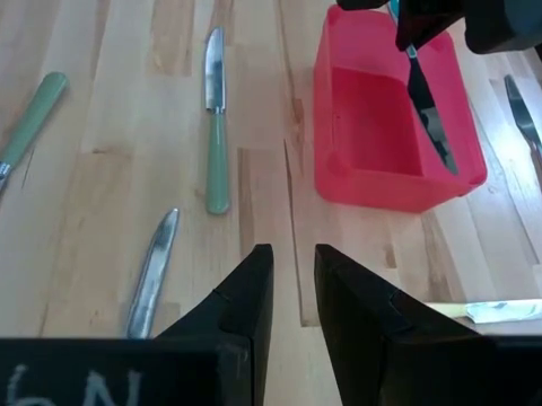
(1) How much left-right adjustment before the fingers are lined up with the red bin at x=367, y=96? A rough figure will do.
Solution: I'd say 10 centimeters to the right.
